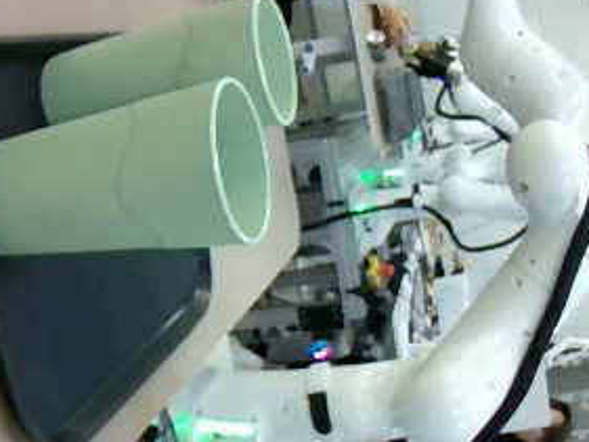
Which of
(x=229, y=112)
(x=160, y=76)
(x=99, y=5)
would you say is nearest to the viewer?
(x=229, y=112)

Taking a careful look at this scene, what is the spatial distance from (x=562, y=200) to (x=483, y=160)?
5.429 ft

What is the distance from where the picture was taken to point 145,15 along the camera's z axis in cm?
68.2

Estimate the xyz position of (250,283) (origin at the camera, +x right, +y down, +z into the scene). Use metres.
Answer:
(-0.050, 0.071, 0.865)

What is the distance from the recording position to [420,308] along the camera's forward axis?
2.620 m

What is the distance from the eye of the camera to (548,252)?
2.998 feet

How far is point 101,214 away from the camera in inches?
14.64

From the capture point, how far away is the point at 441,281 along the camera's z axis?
2.567 m

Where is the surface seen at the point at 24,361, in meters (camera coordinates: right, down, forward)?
(-0.162, 0.085, 0.435)

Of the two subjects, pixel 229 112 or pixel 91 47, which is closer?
pixel 229 112

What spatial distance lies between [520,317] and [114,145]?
2.184ft

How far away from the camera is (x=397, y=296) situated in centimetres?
251.5

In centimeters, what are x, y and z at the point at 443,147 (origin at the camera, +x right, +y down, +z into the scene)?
(52.4, -25.7, 264.0)

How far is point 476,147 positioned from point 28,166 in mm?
2266

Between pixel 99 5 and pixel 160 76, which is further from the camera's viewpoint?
pixel 99 5

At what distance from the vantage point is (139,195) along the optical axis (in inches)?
14.18

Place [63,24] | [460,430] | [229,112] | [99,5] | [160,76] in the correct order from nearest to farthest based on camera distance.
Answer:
1. [229,112]
2. [160,76]
3. [63,24]
4. [99,5]
5. [460,430]

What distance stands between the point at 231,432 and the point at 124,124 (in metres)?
0.657

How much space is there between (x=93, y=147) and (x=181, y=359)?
320 mm

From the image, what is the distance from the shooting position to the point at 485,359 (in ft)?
2.905

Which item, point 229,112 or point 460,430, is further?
point 460,430

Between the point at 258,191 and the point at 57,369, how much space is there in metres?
0.180

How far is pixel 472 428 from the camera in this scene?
872mm
